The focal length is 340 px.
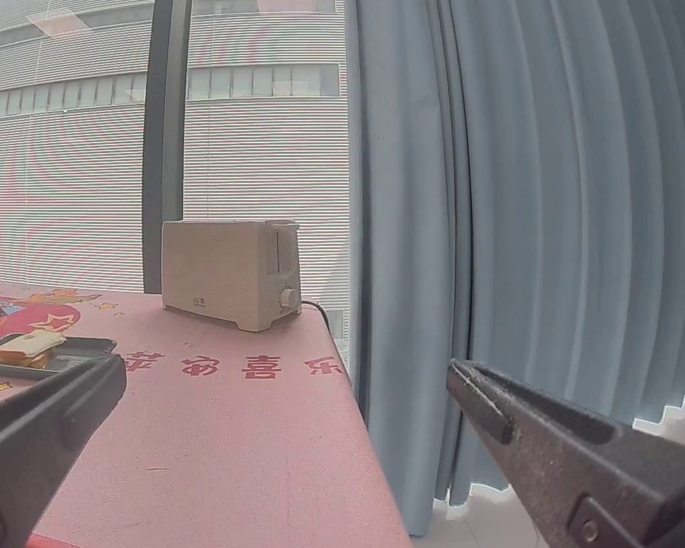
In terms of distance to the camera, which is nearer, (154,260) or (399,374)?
(399,374)

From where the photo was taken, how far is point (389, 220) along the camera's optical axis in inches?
27.40

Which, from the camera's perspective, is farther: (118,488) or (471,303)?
(471,303)

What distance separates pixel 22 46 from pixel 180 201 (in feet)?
3.018

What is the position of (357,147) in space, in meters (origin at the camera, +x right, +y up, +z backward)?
(0.038, 0.273, -0.720)

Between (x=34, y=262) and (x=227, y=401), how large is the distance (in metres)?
1.142

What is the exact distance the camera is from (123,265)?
95.4 cm

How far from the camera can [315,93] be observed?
88.1 cm

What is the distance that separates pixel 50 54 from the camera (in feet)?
2.505

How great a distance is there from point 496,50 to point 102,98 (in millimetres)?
1130

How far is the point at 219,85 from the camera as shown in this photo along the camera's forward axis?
85.9cm

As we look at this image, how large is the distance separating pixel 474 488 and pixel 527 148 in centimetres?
77.9

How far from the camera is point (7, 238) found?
90.2 centimetres

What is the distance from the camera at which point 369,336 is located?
75.0 centimetres

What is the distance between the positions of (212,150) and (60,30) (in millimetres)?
786

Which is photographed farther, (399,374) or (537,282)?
(399,374)

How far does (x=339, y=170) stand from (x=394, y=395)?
23.37 inches

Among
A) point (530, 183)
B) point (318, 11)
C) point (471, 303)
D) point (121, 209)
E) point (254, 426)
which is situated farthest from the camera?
point (121, 209)

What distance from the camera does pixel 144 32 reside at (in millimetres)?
797

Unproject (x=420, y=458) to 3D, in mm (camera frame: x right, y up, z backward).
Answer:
(178, -417, -756)

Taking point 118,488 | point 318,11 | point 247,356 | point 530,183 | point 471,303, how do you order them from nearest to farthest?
point 118,488 → point 247,356 → point 530,183 → point 471,303 → point 318,11

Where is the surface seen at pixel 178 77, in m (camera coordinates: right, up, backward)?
(-0.482, 0.570, -0.833)

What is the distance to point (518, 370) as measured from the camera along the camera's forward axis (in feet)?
2.252
